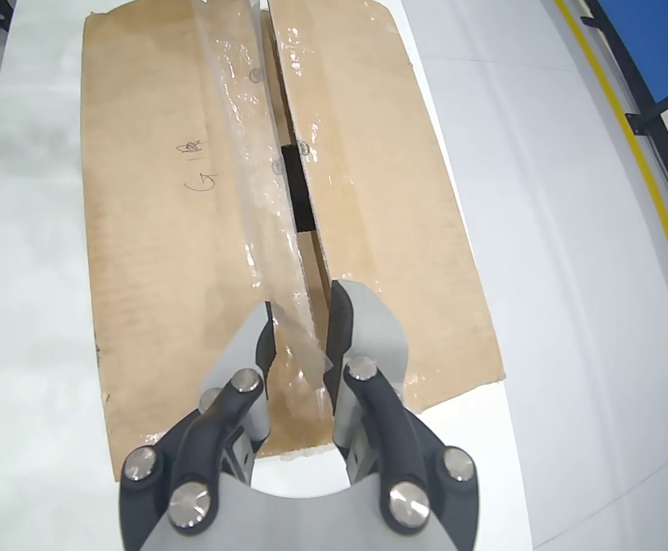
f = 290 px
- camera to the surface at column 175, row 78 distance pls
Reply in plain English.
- The camera's distance to the surface at column 175, row 78 comes out to 17.9 cm.
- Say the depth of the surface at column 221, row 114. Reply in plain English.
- Judging by eye, the surface at column 221, row 114 is 17.7 cm from the camera.
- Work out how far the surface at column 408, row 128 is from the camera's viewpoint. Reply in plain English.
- From where the picture was taken, the surface at column 408, row 128 is about 21.9 cm away.
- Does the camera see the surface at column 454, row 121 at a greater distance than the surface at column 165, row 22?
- yes
